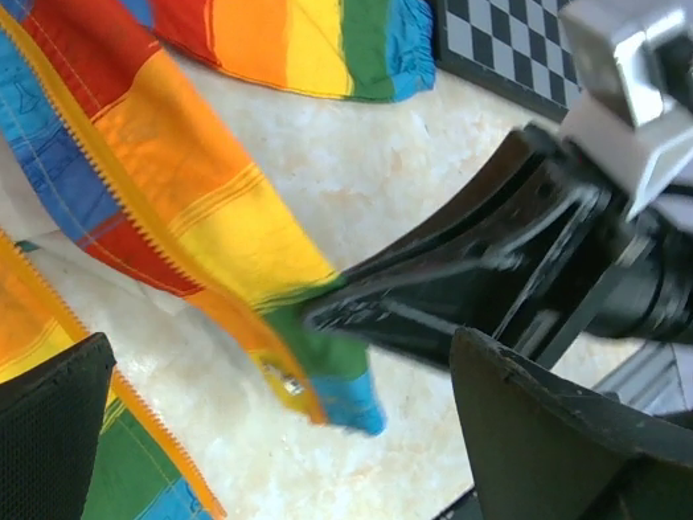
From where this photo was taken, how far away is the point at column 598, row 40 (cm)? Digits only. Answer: 20.0
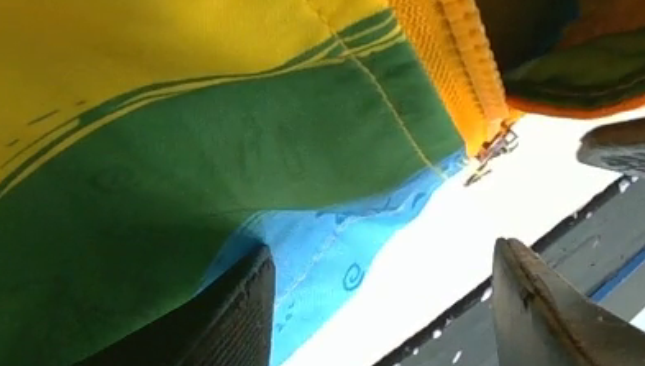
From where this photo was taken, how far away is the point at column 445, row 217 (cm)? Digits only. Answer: 19.3
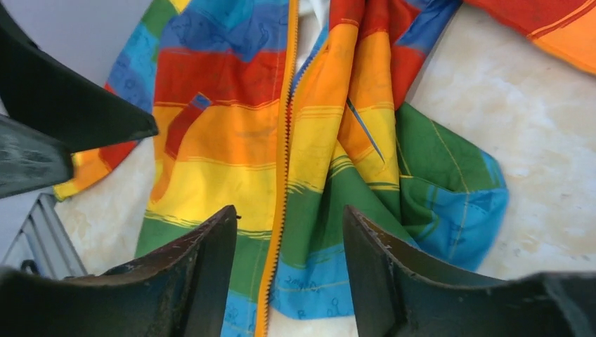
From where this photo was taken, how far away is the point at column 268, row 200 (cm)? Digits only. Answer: 25.0
